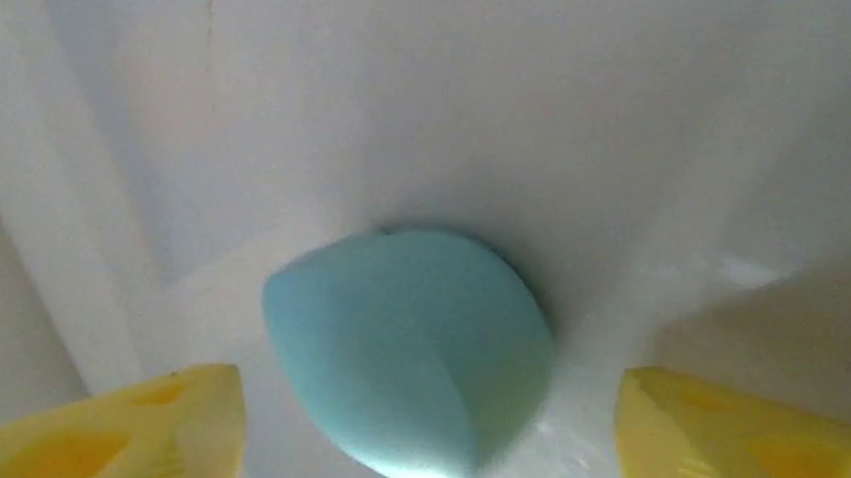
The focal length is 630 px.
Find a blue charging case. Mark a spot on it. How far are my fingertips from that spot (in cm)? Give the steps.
Where the fingertips would meet: pixel (430, 396), depth ≈ 9.4 cm
Blue charging case: pixel (412, 340), depth ≈ 8.8 cm
Forward = object depth − fingertip depth = 8.8 − 9.4 = -0.6 cm
Right of the fingertips ≈ -0.3 cm
Down from the fingertips ≈ -1.0 cm
Total distance = √(forward² + right² + down²) = √((-0.6)² + (-0.3)² + (-1.0)²) = 1.2 cm
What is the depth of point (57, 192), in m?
0.350
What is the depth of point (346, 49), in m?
0.114
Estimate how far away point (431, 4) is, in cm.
9.5
